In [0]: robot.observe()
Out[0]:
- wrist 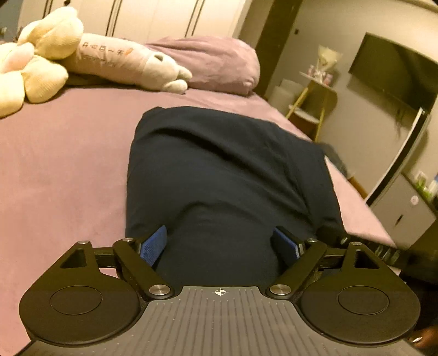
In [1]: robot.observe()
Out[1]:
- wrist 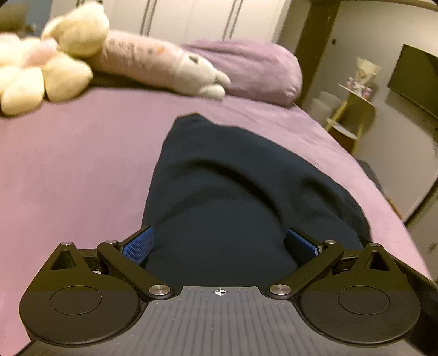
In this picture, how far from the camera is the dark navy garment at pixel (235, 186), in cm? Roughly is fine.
Roughly 17 cm
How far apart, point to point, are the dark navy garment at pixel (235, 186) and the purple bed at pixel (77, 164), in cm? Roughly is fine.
Roughly 25 cm
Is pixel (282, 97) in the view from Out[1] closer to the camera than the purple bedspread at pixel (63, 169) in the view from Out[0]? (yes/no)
No
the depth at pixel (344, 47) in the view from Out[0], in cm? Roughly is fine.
Roughly 157 cm
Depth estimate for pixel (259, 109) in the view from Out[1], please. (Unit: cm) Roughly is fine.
Roughly 64 cm
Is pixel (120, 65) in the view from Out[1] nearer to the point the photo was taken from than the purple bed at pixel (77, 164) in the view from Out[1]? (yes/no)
No
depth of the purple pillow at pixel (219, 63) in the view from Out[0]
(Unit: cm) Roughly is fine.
Roughly 73 cm
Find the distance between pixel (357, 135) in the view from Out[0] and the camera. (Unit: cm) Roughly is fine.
Roughly 161 cm
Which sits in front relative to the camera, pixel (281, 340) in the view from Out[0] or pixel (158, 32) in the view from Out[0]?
Pixel (281, 340) in the view from Out[0]
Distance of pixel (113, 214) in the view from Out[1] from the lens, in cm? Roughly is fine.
Roughly 21 cm
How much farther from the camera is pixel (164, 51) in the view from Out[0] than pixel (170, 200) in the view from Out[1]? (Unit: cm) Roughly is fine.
51 cm
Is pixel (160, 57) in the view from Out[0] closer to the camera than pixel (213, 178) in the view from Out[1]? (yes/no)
No
